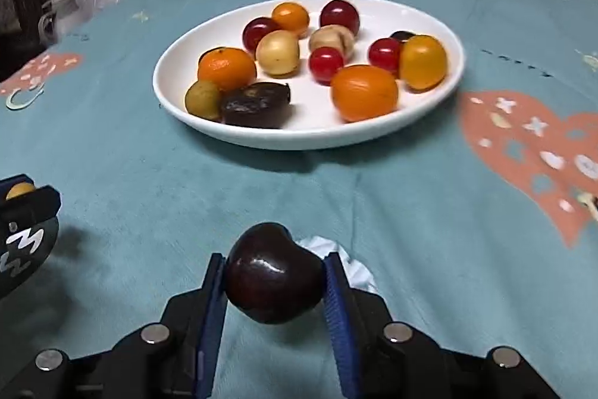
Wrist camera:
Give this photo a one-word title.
Fruit
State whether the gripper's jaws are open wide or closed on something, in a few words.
Closed on something
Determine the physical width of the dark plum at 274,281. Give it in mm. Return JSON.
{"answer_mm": 31}
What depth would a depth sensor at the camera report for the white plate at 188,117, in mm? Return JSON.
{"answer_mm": 224}
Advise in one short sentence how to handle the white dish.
Keep it level so the round items on it don't roll off.
